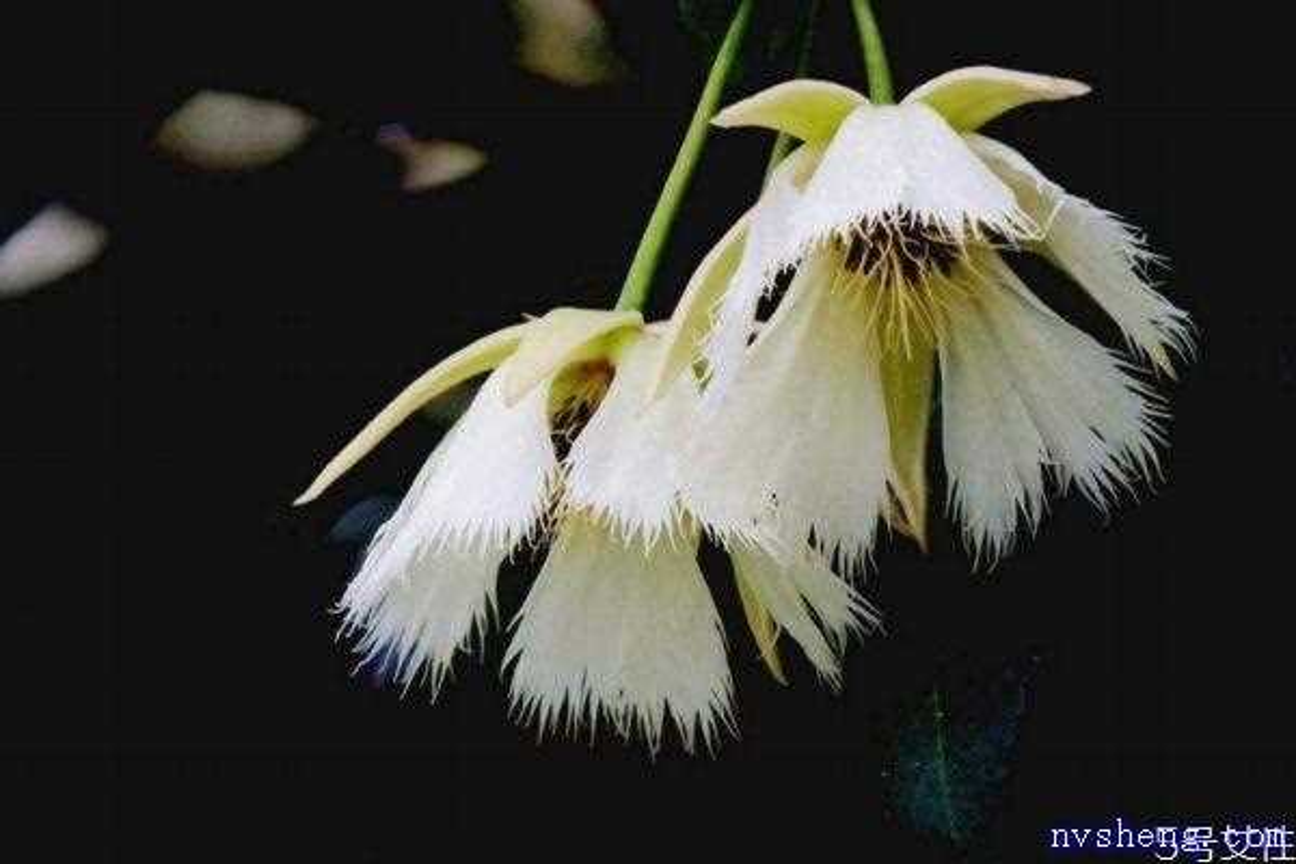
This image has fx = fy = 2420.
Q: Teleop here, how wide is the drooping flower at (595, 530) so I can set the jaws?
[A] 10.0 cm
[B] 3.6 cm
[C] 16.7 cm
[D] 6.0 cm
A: B
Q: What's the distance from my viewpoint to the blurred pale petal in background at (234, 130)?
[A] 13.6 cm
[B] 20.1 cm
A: B
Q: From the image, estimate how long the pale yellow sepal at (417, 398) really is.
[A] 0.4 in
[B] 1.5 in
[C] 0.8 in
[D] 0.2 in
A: C
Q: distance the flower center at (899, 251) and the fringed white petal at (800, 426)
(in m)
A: 0.018 m.
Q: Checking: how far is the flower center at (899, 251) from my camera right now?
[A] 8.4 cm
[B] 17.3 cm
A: B
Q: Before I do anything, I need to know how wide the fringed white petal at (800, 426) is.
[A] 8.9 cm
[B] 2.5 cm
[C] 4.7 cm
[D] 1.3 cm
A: D
